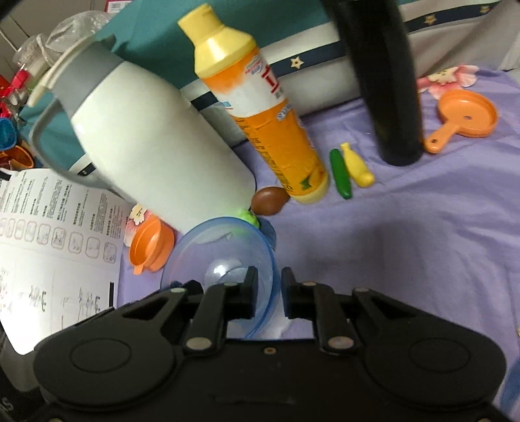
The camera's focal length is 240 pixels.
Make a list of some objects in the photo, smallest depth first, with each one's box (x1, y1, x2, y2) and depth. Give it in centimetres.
1. black cylinder: [322, 0, 423, 166], 13.9 cm
2. orange bottle: [178, 4, 328, 204], 15.0 cm
3. white thermos jug: [28, 36, 255, 233], 21.5 cm
4. bright green toy: [236, 209, 260, 229], 29.7 cm
5. brown toy egg: [251, 186, 290, 216], 30.4 cm

